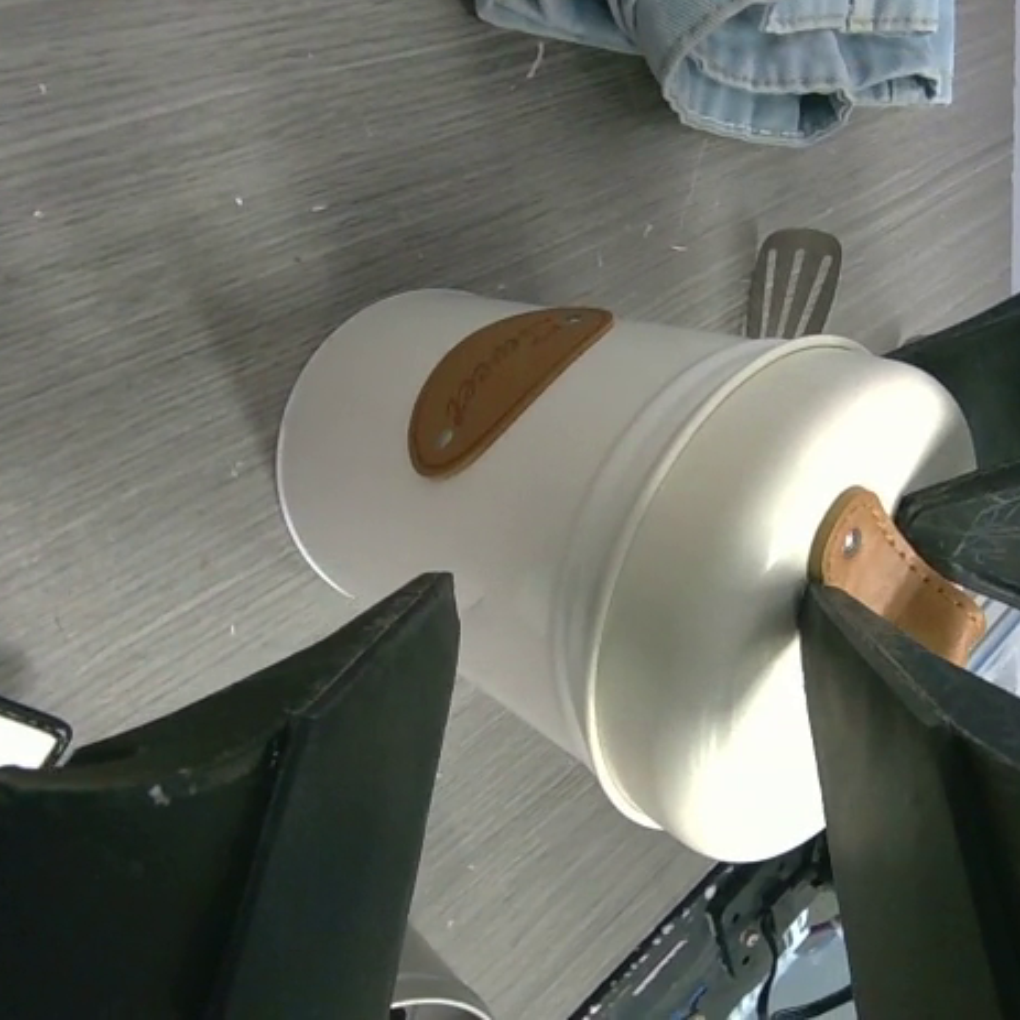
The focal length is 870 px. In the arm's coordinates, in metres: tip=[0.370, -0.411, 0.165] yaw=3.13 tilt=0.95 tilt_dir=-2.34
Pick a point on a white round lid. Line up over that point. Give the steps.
White round lid: at (697, 712)
Going straight down, the gripper lands at: (573, 574)
Offset right in the picture ≈ 0.003 m
Offset up in the picture ≈ -0.018 m
Picture right, in the arm's axes = (cos(yaw), sin(yaw)) = (cos(3.13), sin(3.13)) = (-1.000, 0.012)
Picture up, in the arm's axes = (-sin(yaw), cos(yaw)) = (-0.012, -1.000)
Move = offset right × picture right + offset up × picture up = 0.003 × (-1.000, 0.012) + (-0.018) × (-0.012, -1.000) = (-0.003, 0.018) m
Goal = tip + move = (0.370, -0.411) + (-0.003, 0.018) = (0.367, -0.393) m
Length of the move = √((-0.003)² + 0.018²) = 0.018 m
Already lined up (within 0.02 m)? 0.018 < 0.02, so yes
